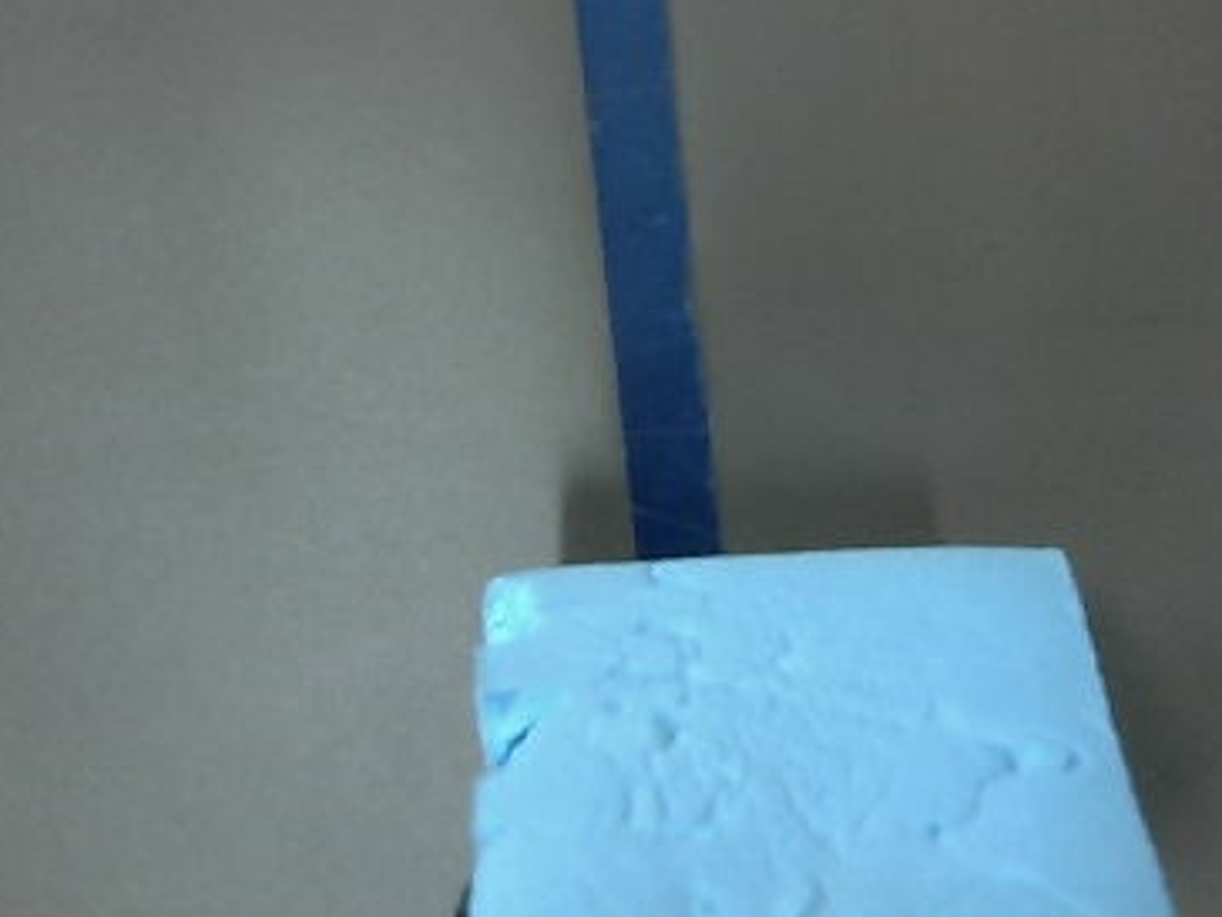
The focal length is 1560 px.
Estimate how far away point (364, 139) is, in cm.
17.3
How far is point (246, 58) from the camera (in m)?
0.171
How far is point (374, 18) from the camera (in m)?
0.169
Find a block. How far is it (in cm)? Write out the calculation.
Pixel: (820, 898)
Endpoints: (478, 858), (1153, 858)
Span in the image = 1153 - 478 = 675 px
Real span: about 5.4 cm
Distance = focal length * real span / span in the image = 1560 * 5.4 / 675 = 12.5 cm
